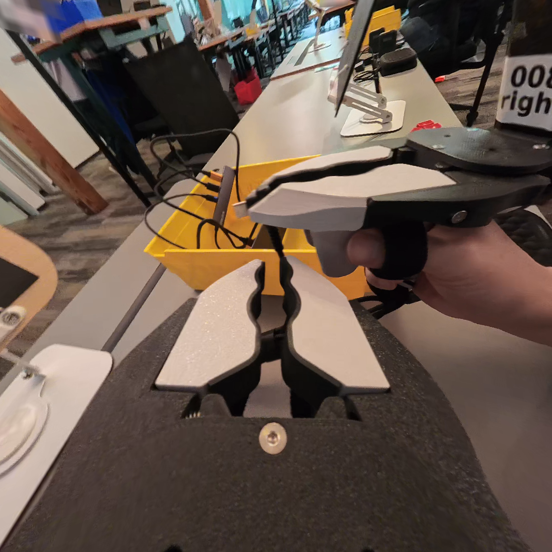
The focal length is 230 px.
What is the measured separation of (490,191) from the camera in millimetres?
94

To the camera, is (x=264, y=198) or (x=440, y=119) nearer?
(x=264, y=198)

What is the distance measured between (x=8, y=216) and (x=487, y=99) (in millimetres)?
5483

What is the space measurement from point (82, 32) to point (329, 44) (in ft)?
5.357

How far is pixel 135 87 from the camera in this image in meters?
2.304

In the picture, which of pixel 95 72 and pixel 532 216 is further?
pixel 95 72

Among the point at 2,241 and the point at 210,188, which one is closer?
the point at 2,241

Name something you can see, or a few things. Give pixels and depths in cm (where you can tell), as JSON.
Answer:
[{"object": "hanging cord", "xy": [279, 247]}, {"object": "grey hub", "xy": [222, 197], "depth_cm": 40.2}, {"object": "yellow bin", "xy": [209, 266], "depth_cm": 29.9}]

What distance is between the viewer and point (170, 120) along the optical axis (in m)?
1.085

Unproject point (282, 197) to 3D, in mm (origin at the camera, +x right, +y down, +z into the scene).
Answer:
(3, -37, 110)

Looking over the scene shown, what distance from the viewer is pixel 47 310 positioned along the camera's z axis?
1.654 m

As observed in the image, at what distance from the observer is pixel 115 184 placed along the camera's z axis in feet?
10.125

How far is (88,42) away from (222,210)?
2.254 m

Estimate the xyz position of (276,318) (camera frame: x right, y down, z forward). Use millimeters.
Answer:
(1, 57, 310)

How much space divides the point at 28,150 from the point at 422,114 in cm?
300.6

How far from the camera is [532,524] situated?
0.157 m

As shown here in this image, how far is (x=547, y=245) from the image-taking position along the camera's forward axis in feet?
0.857

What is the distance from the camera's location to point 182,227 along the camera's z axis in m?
0.365
